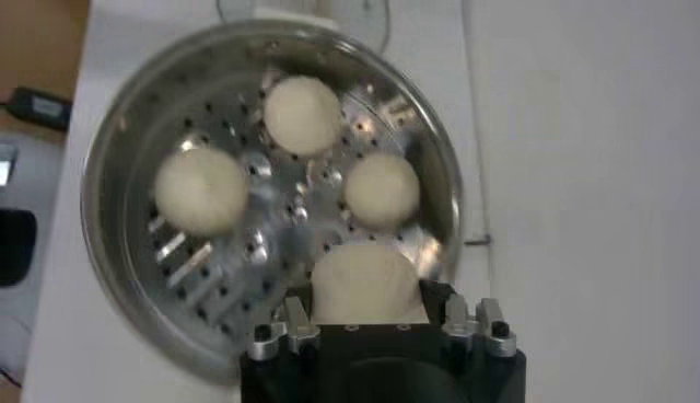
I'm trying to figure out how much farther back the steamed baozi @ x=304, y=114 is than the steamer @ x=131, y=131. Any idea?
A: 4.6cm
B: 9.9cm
A: 4.6cm

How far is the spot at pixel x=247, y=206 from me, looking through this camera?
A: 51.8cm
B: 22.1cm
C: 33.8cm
C: 33.8cm

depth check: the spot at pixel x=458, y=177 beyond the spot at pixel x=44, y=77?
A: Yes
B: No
B: No

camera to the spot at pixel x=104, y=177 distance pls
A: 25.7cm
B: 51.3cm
A: 25.7cm

